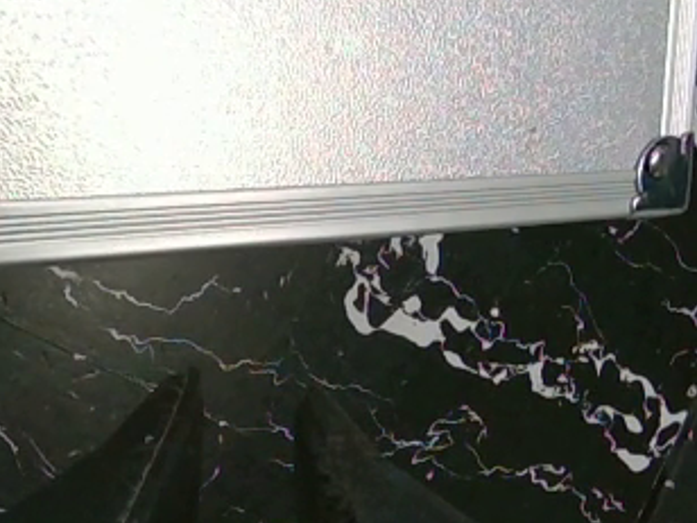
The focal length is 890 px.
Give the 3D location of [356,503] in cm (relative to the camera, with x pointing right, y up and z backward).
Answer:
(0.1, -2.5, -9.2)

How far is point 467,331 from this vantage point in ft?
1.207

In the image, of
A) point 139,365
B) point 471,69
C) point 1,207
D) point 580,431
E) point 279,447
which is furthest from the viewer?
point 580,431

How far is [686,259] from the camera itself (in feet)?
1.437

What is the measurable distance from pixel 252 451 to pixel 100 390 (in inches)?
2.53

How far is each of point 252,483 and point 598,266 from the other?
0.185m

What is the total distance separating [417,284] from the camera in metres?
0.350

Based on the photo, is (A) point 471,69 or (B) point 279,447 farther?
(B) point 279,447

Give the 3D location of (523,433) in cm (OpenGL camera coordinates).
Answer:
(7.6, -7.5, -39.4)

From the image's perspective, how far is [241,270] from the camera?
306 mm

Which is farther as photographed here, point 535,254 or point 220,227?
point 535,254

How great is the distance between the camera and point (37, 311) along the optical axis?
26.8 centimetres

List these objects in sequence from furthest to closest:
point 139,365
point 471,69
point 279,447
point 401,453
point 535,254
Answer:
point 535,254, point 401,453, point 279,447, point 139,365, point 471,69

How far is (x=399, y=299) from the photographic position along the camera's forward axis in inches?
13.61

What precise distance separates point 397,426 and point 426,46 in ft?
0.781

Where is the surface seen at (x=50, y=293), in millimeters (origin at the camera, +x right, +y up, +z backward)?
(-93, -10, -270)

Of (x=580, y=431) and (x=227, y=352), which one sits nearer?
(x=227, y=352)

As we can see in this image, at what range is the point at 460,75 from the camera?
0.466 feet

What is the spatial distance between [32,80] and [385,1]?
0.177 feet

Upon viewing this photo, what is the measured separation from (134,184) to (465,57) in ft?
0.188

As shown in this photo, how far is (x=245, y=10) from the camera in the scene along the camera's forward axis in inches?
4.79

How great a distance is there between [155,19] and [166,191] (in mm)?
23

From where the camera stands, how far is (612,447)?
1.405ft
